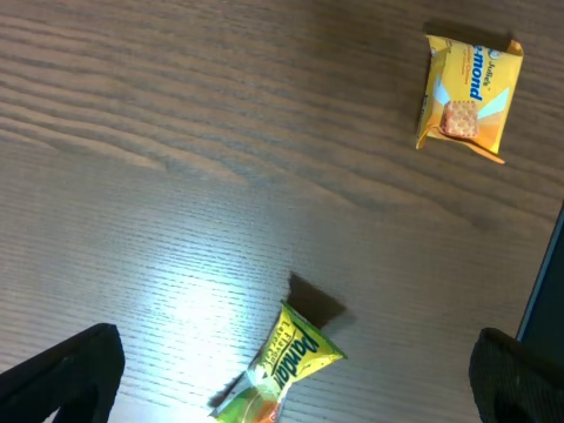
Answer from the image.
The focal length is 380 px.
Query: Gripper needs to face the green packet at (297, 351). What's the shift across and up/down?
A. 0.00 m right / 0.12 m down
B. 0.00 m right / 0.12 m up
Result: A
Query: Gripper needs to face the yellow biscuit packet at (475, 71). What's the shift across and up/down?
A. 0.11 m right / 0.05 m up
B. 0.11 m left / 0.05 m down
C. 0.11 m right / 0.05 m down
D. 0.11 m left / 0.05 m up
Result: A
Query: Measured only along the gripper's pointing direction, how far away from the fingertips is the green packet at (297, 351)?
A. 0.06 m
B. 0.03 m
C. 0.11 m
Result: C
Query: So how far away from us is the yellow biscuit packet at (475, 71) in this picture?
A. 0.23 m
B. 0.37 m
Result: A
